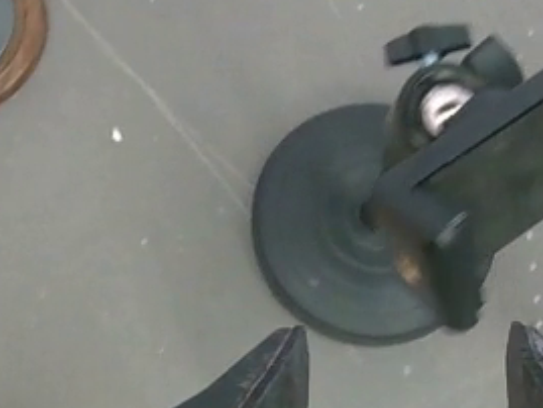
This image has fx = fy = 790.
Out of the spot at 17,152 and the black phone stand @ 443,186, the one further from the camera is the spot at 17,152.
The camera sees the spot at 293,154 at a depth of 362 mm.
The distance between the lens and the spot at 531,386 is 111 mm.
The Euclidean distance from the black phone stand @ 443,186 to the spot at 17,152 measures 262 mm.
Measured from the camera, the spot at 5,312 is 359 mm away.
